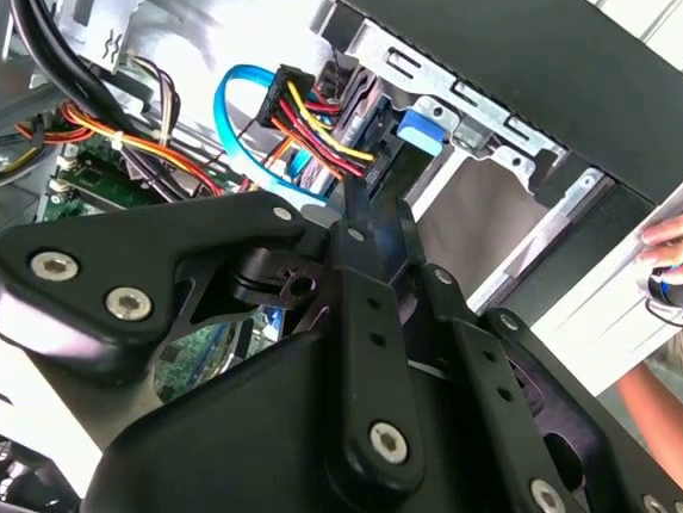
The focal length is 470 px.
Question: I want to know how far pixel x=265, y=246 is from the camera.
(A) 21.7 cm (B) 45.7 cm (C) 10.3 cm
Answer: C

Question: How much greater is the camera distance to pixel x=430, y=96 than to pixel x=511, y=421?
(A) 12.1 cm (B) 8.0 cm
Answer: B

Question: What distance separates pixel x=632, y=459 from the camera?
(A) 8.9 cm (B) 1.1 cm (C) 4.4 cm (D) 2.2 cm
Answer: A

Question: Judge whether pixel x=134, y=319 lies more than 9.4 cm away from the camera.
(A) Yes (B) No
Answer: B

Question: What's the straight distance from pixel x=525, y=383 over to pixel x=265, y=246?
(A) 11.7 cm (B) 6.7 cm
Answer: B

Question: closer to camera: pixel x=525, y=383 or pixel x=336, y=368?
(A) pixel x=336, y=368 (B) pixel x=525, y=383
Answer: A

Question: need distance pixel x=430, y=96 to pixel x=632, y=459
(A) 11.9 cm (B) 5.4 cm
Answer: A

